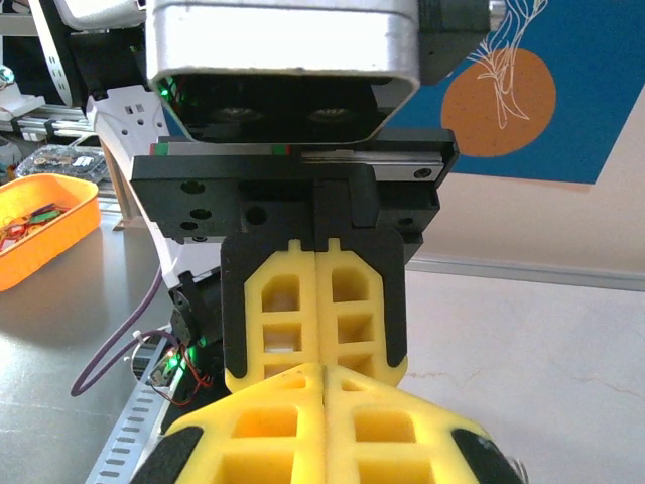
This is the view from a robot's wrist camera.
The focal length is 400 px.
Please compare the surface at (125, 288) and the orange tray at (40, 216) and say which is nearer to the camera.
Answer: surface at (125, 288)
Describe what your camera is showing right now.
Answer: Ribbed gripper fingers are held together in front of another robot gripper with similar fingers, with a metal work surface, an open container and a picture on the wall around them.
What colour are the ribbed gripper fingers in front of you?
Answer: Yellow, with black parts
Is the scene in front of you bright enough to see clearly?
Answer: Yes, the scene is well lit and most things are easy to make out.
